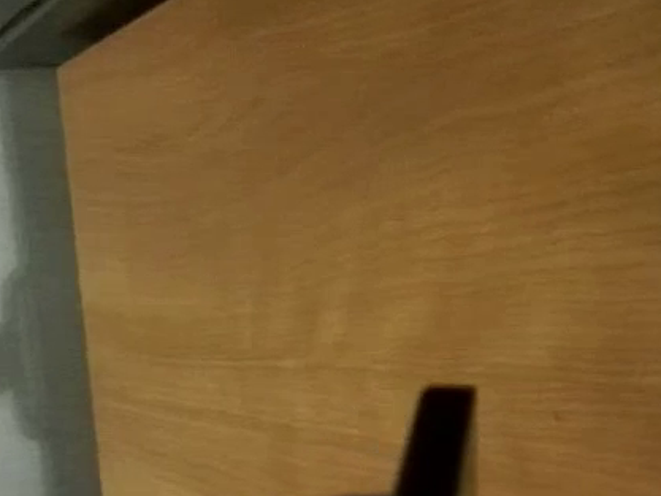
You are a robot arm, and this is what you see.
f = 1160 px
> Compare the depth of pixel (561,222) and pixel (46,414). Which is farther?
pixel (46,414)
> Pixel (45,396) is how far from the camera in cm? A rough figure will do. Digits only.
89
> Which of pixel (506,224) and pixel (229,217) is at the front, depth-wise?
pixel (506,224)
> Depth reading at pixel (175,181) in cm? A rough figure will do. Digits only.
61
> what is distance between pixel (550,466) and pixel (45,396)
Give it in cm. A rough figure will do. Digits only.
62
